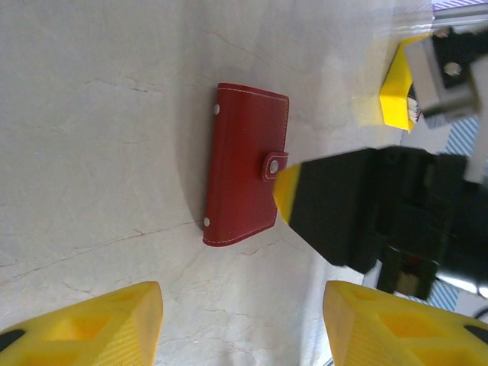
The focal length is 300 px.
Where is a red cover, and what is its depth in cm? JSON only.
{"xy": [252, 118], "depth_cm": 19.4}
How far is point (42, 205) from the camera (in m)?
0.129
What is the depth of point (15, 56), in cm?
11.1
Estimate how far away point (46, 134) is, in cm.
12.4
